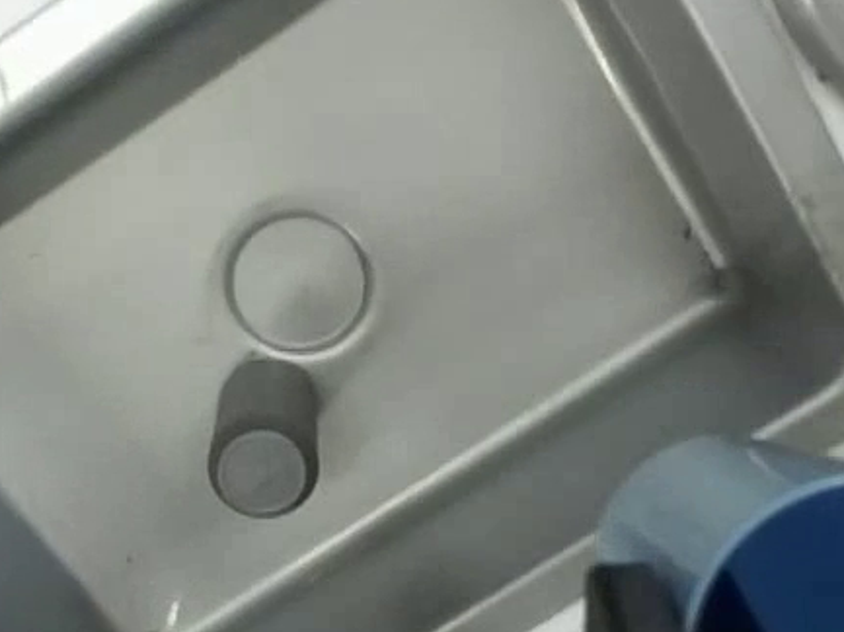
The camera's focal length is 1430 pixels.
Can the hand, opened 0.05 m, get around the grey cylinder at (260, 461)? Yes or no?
yes
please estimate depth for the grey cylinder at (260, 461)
about 35.1 cm
